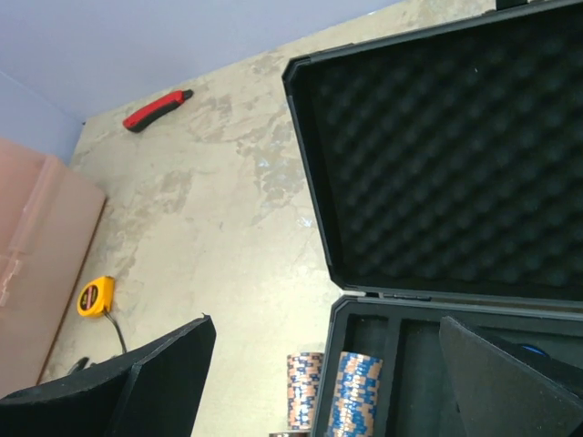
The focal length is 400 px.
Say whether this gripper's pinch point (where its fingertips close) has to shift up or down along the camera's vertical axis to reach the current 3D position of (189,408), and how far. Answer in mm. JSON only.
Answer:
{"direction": "down", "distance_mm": 20}

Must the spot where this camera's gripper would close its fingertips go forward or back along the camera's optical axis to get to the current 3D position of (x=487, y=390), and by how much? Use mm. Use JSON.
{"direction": "back", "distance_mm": 49}

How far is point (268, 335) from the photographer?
46.4 cm

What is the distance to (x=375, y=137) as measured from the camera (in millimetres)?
314

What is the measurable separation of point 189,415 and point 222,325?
396mm

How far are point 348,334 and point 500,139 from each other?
21.4 centimetres

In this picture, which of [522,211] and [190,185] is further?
[190,185]

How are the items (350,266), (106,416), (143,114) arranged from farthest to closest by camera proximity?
(143,114)
(350,266)
(106,416)

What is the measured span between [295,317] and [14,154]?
0.506 meters

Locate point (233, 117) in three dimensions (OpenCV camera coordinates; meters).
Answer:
(-0.094, -0.167, 0.670)

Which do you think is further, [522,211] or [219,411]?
[219,411]

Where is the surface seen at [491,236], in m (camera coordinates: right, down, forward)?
(0.160, 0.014, 0.300)

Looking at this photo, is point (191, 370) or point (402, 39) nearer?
point (191, 370)

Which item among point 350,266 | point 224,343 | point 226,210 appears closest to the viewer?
point 350,266

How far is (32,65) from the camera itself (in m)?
0.831

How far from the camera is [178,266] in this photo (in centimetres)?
59.2

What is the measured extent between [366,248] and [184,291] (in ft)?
1.001

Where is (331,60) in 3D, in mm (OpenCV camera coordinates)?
(30, -117, 293)

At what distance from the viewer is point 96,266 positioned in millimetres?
698

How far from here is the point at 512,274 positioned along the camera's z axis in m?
0.299

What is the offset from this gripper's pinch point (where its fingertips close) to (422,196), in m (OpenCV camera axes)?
(0.094, -0.056, 0.171)

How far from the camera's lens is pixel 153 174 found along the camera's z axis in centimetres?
72.3

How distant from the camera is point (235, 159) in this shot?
2.041ft

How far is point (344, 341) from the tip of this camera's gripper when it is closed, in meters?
0.231

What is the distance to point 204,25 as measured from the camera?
68.3 cm

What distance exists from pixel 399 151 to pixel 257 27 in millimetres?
471

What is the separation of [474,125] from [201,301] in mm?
407
